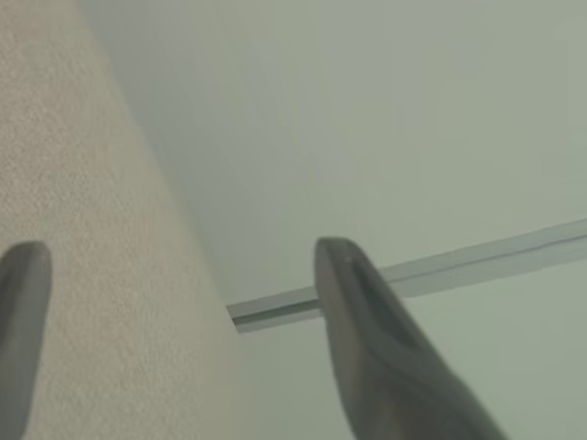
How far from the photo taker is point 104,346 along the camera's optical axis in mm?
305

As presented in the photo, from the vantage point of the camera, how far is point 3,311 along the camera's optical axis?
85 mm

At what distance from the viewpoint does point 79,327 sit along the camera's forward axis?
288 mm

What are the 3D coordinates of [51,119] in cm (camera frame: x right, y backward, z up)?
(-11.7, -30.9, 4.8)

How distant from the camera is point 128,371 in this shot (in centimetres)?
32.6

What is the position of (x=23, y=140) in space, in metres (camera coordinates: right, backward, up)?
(-0.117, -0.277, 0.034)

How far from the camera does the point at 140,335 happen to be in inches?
13.82

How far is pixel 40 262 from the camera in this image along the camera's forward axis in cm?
9.8

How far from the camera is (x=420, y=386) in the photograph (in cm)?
7.9

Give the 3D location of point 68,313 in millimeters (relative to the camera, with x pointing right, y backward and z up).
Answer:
(-96, -280, -40)

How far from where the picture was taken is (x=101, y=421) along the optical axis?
288 mm

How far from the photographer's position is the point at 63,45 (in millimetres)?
350
